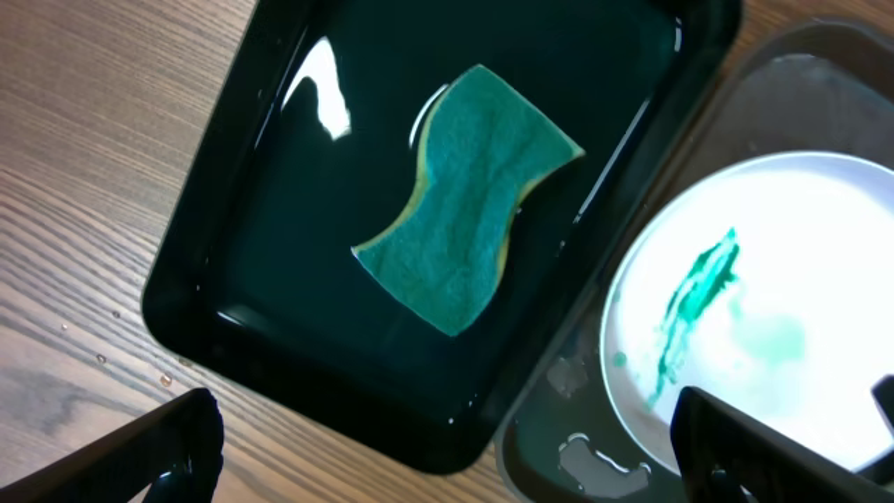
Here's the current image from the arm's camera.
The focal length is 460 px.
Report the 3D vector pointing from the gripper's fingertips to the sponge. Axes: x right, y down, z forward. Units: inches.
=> (0.9, -3.2, 4.5)
